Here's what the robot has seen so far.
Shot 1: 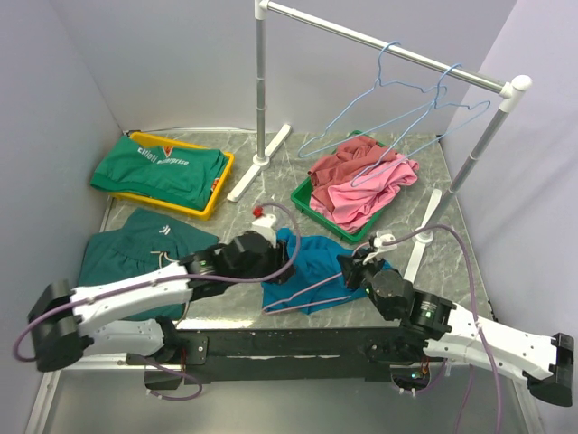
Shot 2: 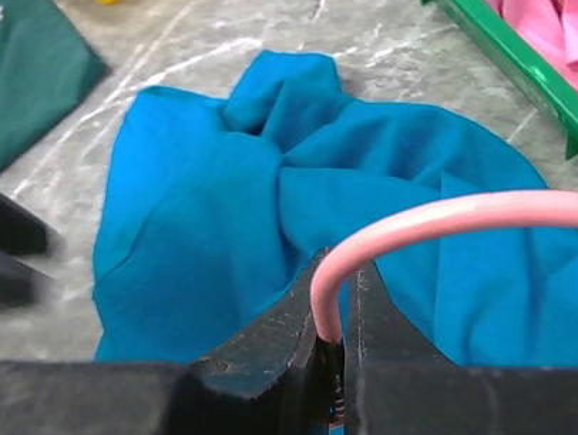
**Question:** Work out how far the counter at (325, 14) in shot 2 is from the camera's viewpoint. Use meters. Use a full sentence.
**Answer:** Relative to the camera, the counter at (325, 14) in shot 2 sits at a depth of 0.405 meters.

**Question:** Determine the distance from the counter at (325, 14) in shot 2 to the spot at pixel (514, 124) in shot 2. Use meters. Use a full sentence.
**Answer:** The distance separating the counter at (325, 14) in shot 2 and the spot at pixel (514, 124) in shot 2 is roughly 0.169 meters.

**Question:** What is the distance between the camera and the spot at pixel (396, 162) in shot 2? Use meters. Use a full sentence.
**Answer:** The spot at pixel (396, 162) in shot 2 has a depth from the camera of 0.278 meters.

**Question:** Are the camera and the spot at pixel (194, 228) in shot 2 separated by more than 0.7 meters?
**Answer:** No

